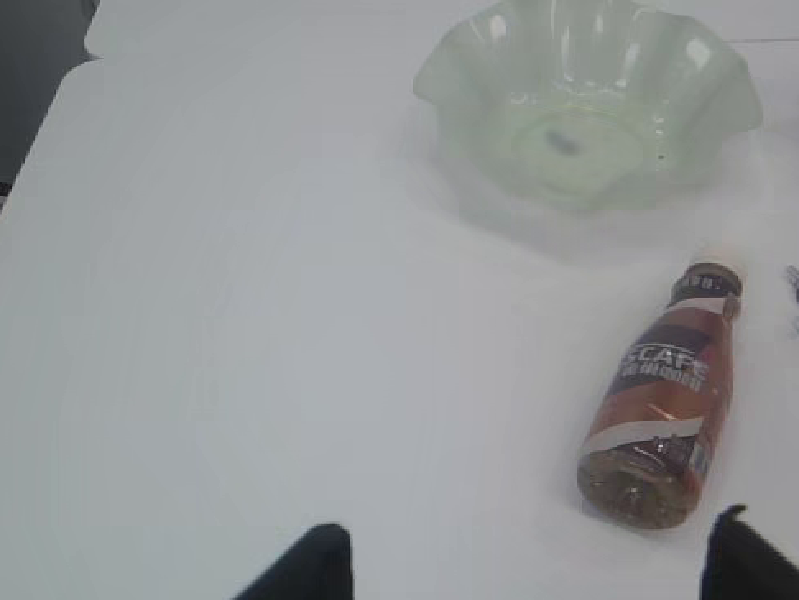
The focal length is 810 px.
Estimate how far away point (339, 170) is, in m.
0.551
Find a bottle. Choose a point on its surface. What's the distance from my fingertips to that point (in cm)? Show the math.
Where the fingertips would meet: at (527, 580), depth ≈ 12.0 cm
Bottle: at (651, 439), depth ≈ 35.3 cm
Forward = object depth - fingertip depth = 35.3 - 12.0 = 23.3 cm
Right of the fingertips ≈ 5.9 cm
Down from the fingertips ≈ 0.0 cm
Total distance = √(forward² + right² + down²) = √(23.3² + 5.9² + 0.0²) = 24.0 cm
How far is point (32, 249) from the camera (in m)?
0.502
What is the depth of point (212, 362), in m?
0.449
